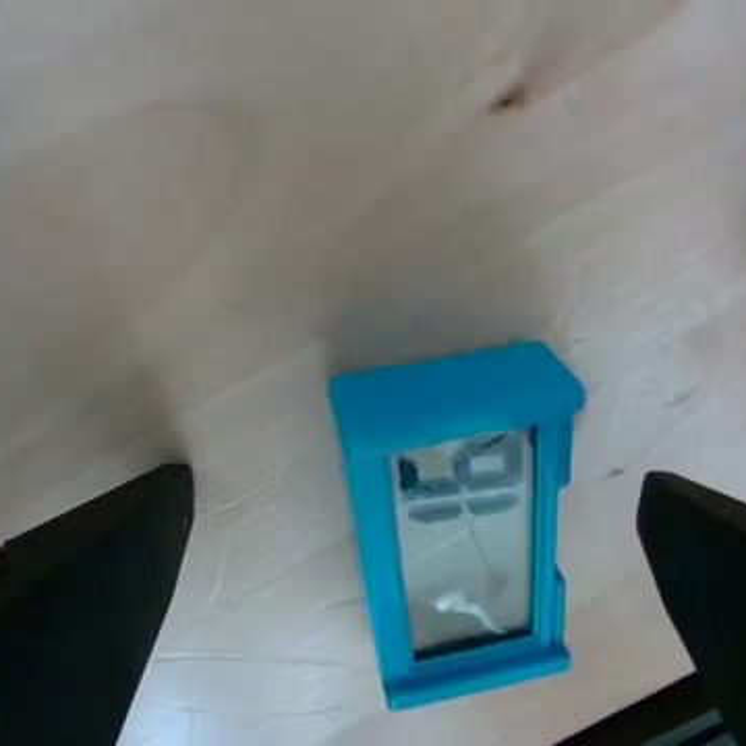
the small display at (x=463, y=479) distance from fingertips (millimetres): 10
